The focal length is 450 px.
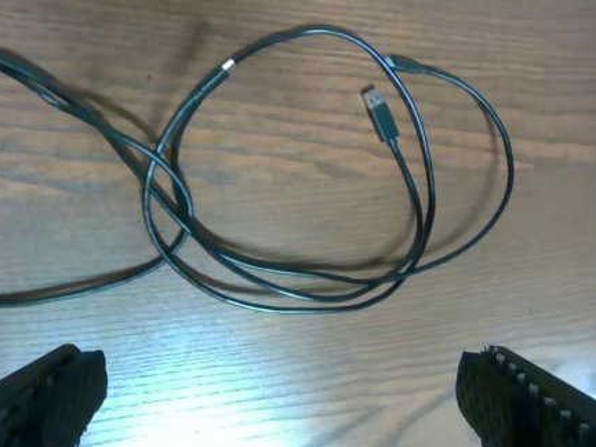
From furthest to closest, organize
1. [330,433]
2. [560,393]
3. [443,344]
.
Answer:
[443,344] → [330,433] → [560,393]

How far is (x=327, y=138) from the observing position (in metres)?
0.33

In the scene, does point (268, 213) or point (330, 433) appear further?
point (330, 433)

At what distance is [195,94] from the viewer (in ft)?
0.94

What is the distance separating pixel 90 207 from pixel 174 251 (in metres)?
0.06

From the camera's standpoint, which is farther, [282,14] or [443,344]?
[443,344]

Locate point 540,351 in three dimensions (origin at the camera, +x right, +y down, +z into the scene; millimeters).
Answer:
(219, 116, 413)

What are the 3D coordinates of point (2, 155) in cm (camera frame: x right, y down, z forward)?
(-17.2, -4.0, 25.2)

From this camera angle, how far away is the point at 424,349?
0.37m

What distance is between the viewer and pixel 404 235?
35.5cm

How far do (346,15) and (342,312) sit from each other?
0.721ft

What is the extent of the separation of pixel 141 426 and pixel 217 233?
13.5 cm

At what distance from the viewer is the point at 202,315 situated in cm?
30.0

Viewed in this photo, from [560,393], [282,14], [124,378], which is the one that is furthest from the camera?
[282,14]

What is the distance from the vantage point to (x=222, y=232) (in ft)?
0.99

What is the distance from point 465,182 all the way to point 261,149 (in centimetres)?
17.7

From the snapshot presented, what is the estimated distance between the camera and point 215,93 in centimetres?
29.6

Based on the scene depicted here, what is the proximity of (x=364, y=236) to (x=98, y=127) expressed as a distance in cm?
19.9

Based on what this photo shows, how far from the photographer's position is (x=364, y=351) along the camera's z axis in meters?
0.35

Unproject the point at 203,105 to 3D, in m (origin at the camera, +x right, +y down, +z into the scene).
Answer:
(-0.063, -0.078, 0.293)

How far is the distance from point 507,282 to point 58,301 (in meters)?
0.35

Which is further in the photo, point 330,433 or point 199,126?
point 330,433

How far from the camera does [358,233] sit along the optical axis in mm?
340
